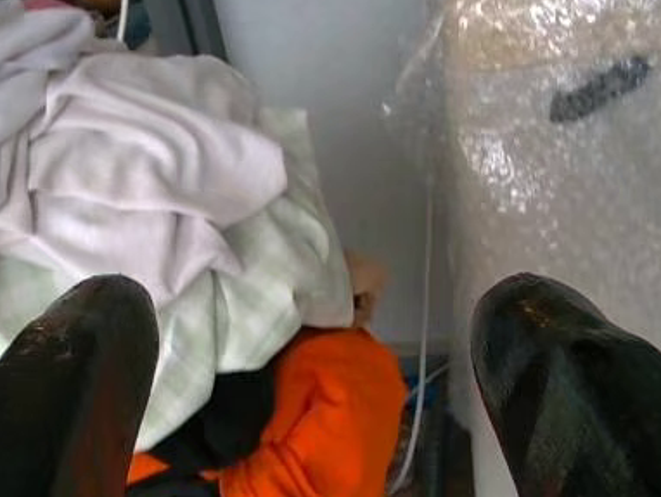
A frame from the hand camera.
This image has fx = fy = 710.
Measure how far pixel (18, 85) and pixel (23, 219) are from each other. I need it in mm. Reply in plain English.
The straight-line distance between pixel (18, 85) and pixel (23, 219) is 73 mm.
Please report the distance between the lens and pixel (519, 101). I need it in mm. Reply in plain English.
Pixel (519, 101) has a depth from the camera of 426 mm.
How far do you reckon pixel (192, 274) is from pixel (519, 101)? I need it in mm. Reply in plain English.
The distance separating pixel (192, 274) and pixel (519, 101) is roughly 217 mm.
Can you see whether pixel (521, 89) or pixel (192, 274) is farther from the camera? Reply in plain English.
Of pixel (521, 89) and pixel (192, 274), the camera is farther from pixel (521, 89).
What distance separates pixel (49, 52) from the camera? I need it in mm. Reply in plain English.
The distance from the camera to pixel (49, 52) is 377 mm.
